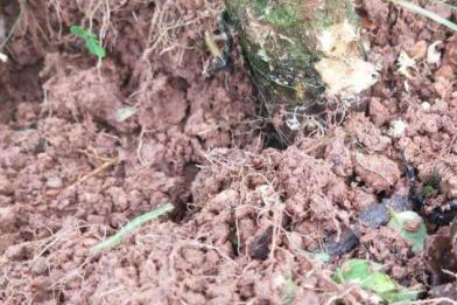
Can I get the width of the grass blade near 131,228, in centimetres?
0.8 cm.
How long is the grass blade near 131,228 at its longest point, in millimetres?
72 mm.
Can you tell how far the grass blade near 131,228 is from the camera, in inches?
28.6 in.
